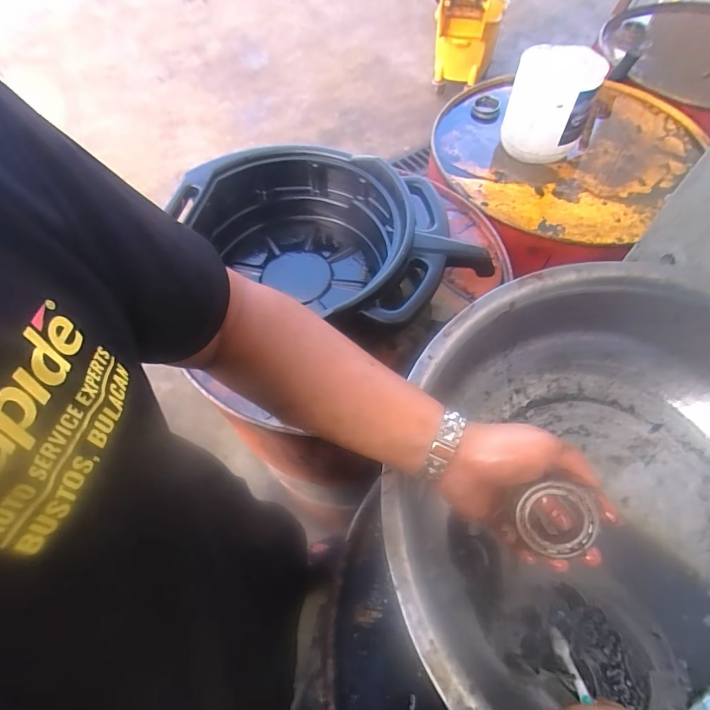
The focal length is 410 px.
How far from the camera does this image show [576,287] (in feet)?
1.58

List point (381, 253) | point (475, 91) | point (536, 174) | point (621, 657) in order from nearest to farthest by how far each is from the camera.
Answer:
point (621, 657)
point (381, 253)
point (536, 174)
point (475, 91)

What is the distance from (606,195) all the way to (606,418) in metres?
0.48

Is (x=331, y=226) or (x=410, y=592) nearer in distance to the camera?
(x=410, y=592)

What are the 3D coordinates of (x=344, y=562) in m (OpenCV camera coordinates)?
(-0.013, 0.244, 0.487)

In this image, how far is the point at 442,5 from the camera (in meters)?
2.06

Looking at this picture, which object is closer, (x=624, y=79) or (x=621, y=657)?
(x=621, y=657)

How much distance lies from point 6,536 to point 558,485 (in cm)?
34.6

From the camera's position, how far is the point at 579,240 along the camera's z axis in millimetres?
731

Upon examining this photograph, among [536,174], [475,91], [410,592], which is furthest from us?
[475,91]

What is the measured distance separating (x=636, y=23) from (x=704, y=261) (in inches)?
41.57

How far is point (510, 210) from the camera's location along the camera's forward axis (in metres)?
0.79

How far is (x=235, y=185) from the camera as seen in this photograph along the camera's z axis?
28.99 inches

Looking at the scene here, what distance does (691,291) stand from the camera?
460mm

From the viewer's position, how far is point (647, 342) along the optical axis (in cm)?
52.5

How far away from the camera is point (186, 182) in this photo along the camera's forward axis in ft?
2.15

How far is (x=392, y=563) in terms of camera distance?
1.212 ft

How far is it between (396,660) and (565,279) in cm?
46.0

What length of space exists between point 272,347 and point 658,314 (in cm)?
45.9

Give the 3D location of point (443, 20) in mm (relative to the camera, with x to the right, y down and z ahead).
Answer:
(452, -1718, 2125)

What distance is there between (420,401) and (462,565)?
26.0 centimetres

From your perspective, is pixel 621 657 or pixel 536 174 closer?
pixel 621 657

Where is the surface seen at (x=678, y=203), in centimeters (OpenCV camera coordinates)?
(37.3, -17.4, 47.8)
